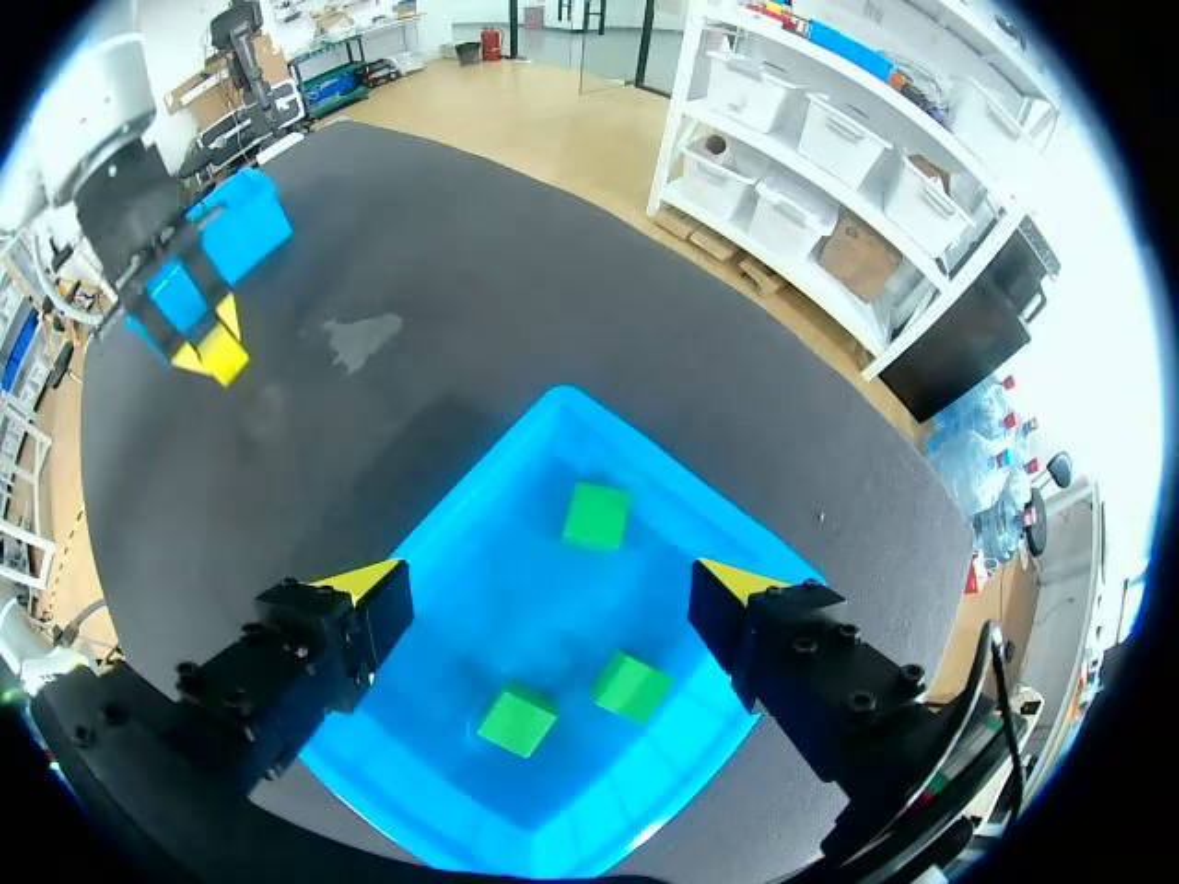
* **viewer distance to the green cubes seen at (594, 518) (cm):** 20
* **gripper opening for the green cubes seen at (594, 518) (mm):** 31
